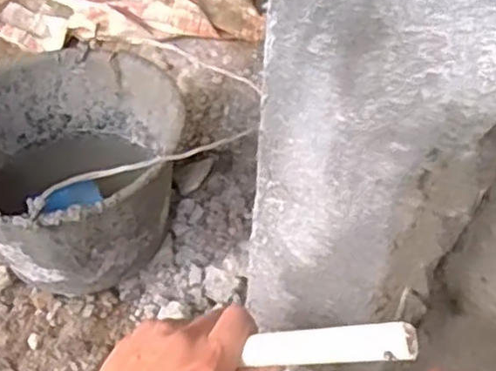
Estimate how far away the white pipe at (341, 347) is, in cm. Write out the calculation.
Edges: (243, 348), (417, 340)
True span ≈ 10.6 cm
Span in pixels = √((417 − 243)² + (348 − 340)²) = 174 px
Focal length ≈ 690 px
Distance from the camera = focal length × true span / span in pixels = 690 × 10.6 / 174 = 42.0 cm
